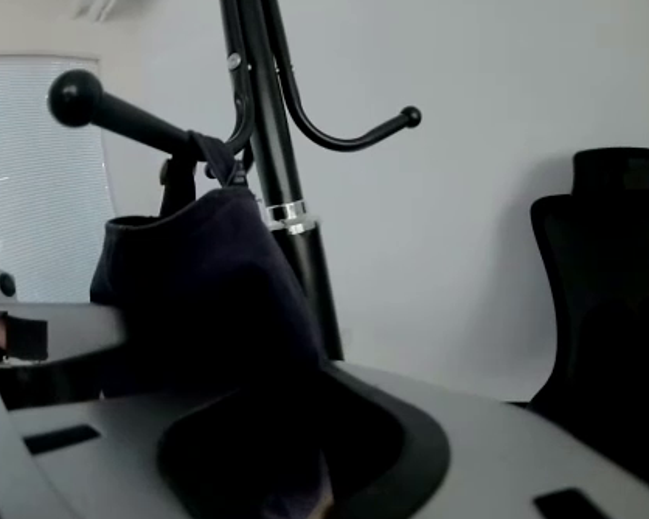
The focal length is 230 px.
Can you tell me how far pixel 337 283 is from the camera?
0.93 metres

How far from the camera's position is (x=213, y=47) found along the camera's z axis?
822mm

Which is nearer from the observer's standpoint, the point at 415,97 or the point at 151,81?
the point at 415,97

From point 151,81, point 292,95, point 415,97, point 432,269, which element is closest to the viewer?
point 292,95

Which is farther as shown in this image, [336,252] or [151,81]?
[151,81]

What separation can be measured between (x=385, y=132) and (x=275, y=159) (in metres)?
0.10

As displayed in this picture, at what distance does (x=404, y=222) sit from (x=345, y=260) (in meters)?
0.26

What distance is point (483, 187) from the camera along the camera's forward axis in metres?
0.61

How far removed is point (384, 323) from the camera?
89.8 centimetres

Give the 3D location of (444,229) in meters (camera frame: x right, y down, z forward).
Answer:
(0.380, -0.092, 0.698)

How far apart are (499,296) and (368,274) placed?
45.3 cm

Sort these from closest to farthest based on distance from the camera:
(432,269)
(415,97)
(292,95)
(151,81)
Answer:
(292,95), (415,97), (432,269), (151,81)

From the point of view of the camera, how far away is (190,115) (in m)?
1.01

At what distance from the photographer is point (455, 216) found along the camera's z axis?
672 millimetres

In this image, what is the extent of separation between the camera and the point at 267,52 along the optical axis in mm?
134

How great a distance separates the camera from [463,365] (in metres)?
0.80

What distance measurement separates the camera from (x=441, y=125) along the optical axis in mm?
601

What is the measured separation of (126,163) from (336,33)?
1496 millimetres

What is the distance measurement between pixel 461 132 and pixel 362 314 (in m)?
0.72

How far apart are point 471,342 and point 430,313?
0.19 metres

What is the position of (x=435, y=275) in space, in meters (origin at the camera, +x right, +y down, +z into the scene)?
(0.373, 0.057, 0.756)

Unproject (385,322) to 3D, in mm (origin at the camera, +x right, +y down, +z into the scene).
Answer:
(239, 245, 893)

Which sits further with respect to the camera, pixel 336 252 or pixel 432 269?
pixel 336 252
